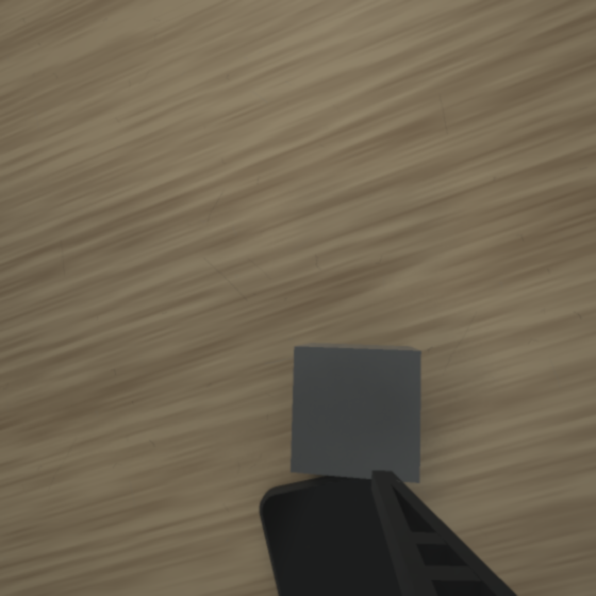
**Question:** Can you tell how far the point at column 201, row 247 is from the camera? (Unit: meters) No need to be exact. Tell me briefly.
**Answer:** It's about 0.24 m away.

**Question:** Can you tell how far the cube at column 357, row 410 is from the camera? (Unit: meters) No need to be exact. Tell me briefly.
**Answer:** It's about 0.17 m away.

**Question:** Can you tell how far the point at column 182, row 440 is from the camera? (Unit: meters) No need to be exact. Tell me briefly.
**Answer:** It's about 0.23 m away.

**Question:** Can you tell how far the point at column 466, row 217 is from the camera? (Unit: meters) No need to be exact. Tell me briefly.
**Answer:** It's about 0.21 m away.

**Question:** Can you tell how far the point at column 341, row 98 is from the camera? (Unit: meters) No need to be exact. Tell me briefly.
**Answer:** It's about 0.23 m away.

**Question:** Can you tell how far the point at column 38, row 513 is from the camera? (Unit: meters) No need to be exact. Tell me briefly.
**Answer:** It's about 0.24 m away.

